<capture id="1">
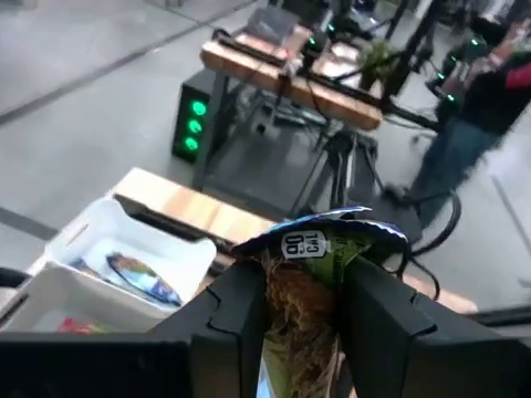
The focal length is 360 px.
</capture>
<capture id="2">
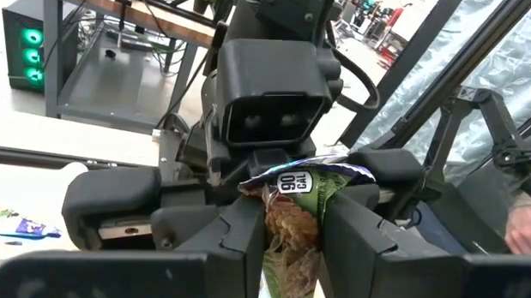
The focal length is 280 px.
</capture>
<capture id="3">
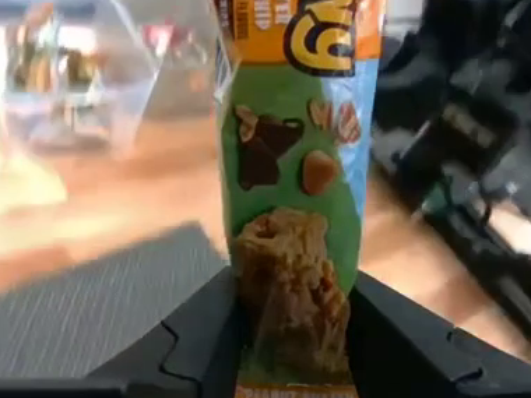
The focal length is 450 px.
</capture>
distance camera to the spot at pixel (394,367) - 7 centimetres
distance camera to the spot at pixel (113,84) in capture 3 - 49 centimetres
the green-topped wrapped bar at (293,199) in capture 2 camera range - 8 centimetres
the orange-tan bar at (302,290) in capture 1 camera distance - 9 centimetres
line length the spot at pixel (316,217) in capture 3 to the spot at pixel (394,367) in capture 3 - 3 centimetres
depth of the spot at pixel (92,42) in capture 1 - 313 centimetres
